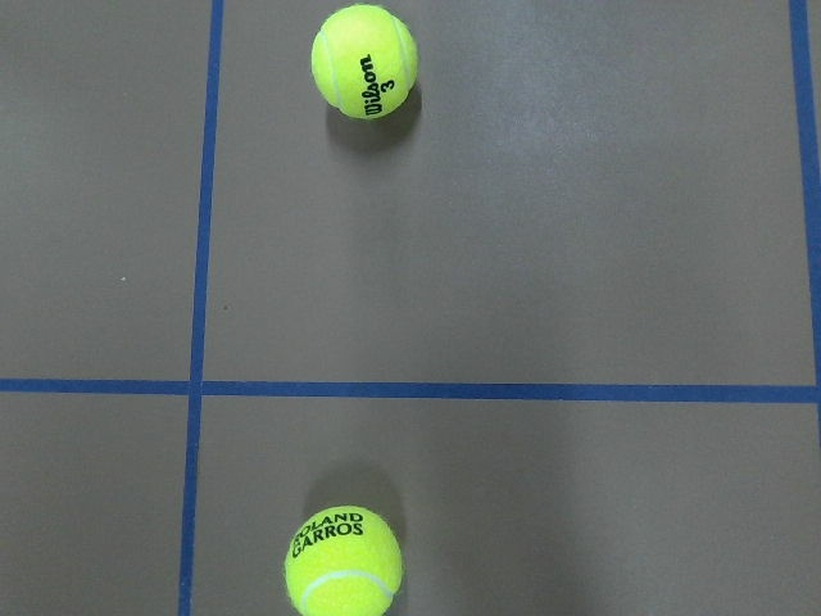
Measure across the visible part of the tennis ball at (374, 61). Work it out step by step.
Real span ≈ 6.6 cm
Endpoints: (312, 61), (417, 61)
Span in pixels = 417 - 312 = 105 px
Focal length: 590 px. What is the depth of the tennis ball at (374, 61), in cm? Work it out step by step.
Distance = focal length * real span / span in pixels = 590 * 6.6 / 105 = 37.1 cm
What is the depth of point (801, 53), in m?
0.365
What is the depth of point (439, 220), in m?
0.401
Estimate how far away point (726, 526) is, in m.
0.346
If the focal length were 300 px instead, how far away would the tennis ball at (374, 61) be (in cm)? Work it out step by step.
Distance = focal length * real span / span in pixels = 300 * 6.6 / 105 = 18.9 cm
